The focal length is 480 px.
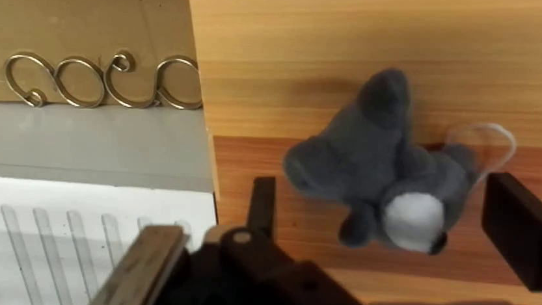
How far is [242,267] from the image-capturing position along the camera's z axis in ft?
0.345

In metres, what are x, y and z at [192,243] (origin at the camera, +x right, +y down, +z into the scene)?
(-0.036, 0.042, 0.226)

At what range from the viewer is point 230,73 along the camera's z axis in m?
0.180

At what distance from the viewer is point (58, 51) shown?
31.6 centimetres

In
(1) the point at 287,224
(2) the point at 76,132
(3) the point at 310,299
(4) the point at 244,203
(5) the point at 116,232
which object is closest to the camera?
(3) the point at 310,299

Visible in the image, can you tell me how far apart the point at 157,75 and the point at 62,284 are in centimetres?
13.1

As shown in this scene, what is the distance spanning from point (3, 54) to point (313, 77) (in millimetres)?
247

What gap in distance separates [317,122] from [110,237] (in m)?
0.123

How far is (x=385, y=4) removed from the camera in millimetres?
155

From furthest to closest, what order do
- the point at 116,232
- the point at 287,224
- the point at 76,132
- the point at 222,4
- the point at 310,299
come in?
the point at 76,132 > the point at 116,232 > the point at 287,224 > the point at 222,4 > the point at 310,299

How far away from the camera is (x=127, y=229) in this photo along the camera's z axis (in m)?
0.233

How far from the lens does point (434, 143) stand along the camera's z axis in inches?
6.71

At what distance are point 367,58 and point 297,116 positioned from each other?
1.36 inches

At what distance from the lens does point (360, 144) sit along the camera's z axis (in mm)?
152

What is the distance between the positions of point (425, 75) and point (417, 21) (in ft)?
0.061

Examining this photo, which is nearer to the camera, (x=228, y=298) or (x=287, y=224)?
(x=228, y=298)

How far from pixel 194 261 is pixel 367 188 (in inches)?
2.59

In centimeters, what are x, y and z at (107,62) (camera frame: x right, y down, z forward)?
(-10.3, -5.8, 31.2)

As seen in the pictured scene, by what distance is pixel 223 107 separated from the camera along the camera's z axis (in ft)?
0.615

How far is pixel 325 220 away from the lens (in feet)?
0.650

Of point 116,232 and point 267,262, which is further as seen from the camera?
point 116,232

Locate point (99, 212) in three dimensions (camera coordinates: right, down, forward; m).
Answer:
(-0.081, 0.028, 0.232)

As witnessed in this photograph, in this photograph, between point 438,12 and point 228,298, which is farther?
point 438,12
